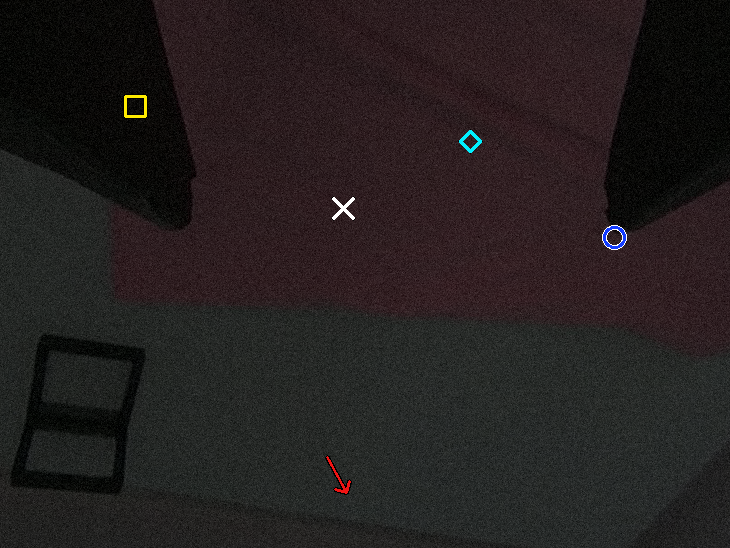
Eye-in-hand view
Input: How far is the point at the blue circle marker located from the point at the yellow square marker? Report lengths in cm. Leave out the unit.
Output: 48.0
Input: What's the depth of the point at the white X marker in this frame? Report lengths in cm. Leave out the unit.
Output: 47.7
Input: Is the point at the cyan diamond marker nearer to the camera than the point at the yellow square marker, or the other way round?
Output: point at the yellow square marker
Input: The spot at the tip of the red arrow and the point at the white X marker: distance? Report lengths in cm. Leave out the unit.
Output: 29.5
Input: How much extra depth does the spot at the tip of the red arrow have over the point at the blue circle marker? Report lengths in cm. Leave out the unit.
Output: 10.4
